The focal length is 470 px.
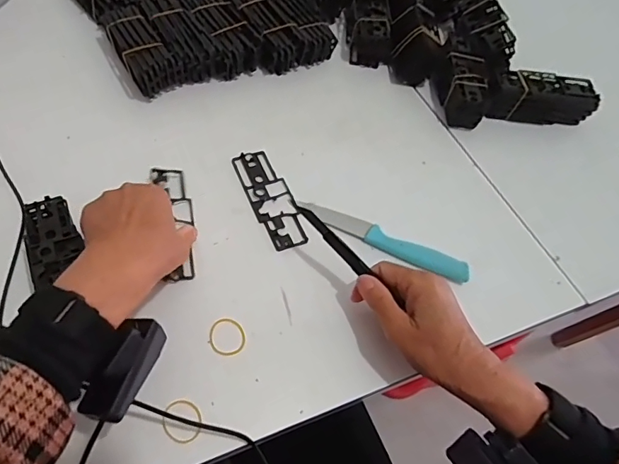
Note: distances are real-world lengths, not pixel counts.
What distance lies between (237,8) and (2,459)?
0.539 meters

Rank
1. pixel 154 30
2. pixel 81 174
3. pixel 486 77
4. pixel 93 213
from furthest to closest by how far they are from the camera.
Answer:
pixel 486 77 → pixel 154 30 → pixel 81 174 → pixel 93 213

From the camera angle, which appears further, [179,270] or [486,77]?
[486,77]

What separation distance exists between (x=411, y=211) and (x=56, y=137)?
0.390m

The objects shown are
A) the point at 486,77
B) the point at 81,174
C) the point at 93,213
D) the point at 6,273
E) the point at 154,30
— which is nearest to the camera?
the point at 93,213

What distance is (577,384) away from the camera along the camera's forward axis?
1.357 meters

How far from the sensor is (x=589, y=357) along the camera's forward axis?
136.0cm

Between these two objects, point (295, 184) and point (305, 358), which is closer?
point (305, 358)

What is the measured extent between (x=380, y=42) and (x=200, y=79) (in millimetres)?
235

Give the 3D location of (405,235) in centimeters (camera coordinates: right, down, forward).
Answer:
(9.4, 0.3, 50.1)

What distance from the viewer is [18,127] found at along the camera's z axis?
474mm

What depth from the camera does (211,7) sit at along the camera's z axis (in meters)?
0.574

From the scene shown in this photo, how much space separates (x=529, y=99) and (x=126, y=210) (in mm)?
498

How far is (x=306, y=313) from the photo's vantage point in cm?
43.6

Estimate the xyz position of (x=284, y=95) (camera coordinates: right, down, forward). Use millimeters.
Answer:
(-34, -170, 582)

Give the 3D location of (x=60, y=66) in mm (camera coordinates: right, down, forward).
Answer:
(-309, -205, 540)

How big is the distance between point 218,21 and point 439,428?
559 millimetres

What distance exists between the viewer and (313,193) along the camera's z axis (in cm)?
50.6

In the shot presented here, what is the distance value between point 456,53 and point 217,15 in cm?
30.2

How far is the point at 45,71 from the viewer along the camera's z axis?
1.748 feet

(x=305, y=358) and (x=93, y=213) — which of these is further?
(x=305, y=358)

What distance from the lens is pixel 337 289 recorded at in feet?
1.490

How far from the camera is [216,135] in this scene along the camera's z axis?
0.525 metres
